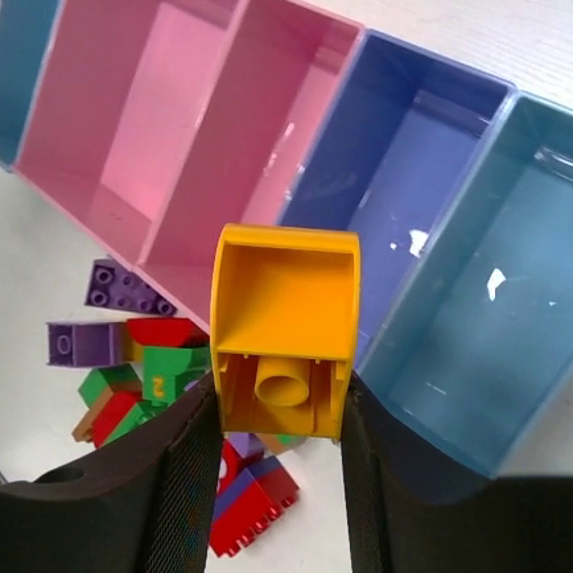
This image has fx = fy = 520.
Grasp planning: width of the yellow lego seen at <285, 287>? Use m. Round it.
Approx. 0.03m
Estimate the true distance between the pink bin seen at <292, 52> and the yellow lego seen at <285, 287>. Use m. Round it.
Approx. 0.23m
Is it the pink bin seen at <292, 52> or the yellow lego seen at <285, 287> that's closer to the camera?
The yellow lego
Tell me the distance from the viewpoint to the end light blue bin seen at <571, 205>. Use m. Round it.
Approx. 0.25m
